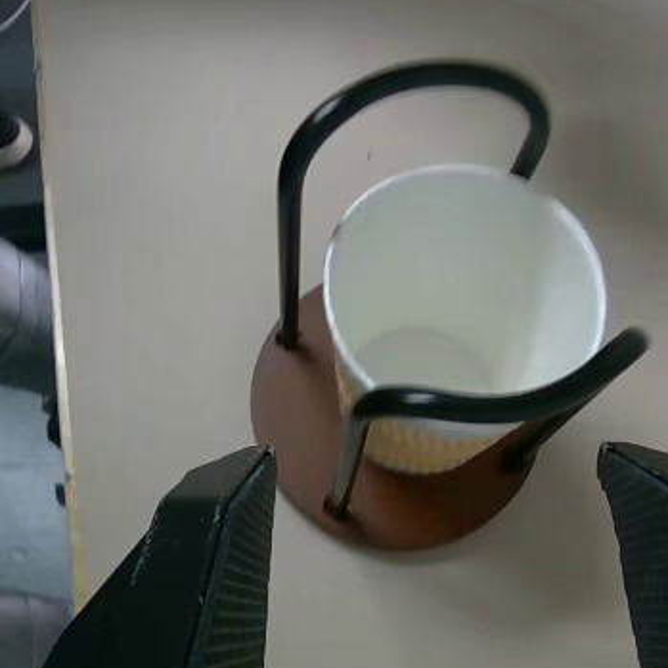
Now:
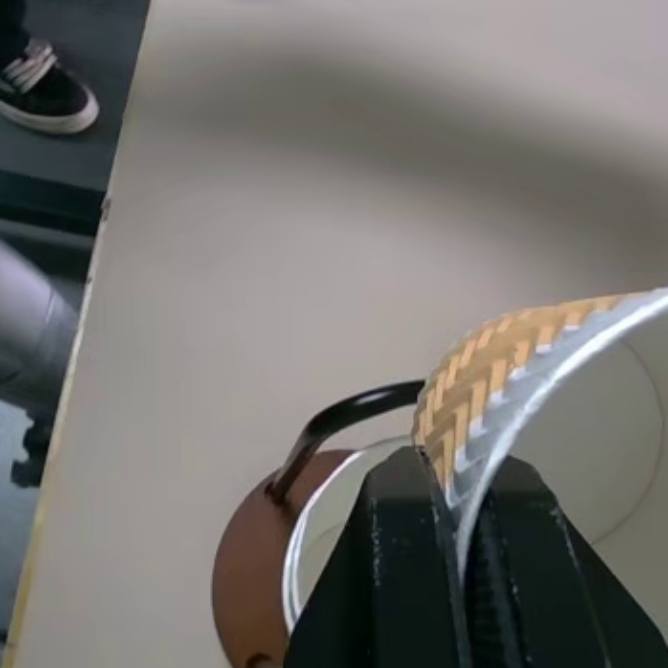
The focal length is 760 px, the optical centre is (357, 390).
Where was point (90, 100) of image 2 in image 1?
[22, 127]
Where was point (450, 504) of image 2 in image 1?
on the gripper
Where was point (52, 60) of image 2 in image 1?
out of view
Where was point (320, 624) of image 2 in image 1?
on the gripper
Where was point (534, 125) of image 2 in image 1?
out of view
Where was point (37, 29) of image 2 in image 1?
out of view
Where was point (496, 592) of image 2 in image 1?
on the gripper
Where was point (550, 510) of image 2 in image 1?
on the gripper
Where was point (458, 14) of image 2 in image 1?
out of view
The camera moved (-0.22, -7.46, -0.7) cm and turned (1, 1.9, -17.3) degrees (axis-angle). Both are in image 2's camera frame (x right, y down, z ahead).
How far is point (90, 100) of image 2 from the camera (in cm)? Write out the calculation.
Match in image 1: (22, 127)
Lens distortion: small
Corrected for the turn = (22, 127) rotated by (-1, -1.9, 17.3) degrees = (87, 46)
Disparity in y = 46 - 100 = -54 px
Pixels from centre = 46 - 390 = -344 px
Depth = (focal length * move down - pixels from centre * move ahead) / disparity = (760 * (-7.46) - (-344) * (-0.7)) / (-54) = (-5669.6 - 240.8) / (-54) = -5910.4 / (-54) = 109.5 cm
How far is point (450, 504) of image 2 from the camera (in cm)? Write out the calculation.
Match in image 1: it moves with the camera, so can't triangulate
Depth ≈ 7.5 cm
